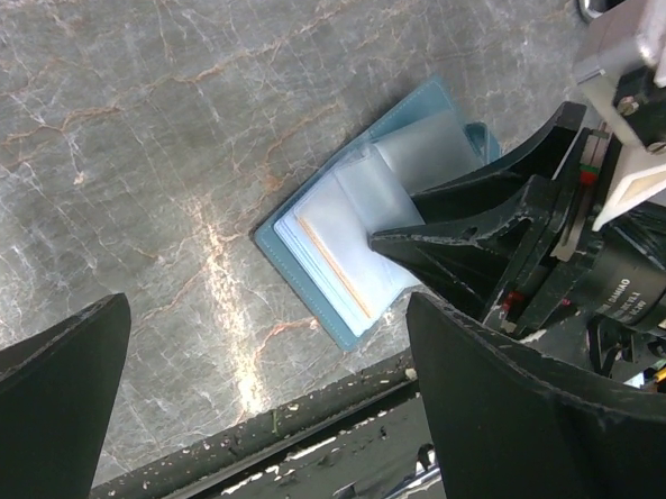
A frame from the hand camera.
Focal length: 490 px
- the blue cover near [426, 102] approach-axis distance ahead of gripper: 0.19 metres.
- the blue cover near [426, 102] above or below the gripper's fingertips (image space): Above.
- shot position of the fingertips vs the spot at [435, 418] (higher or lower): Higher.
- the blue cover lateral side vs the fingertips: Right.
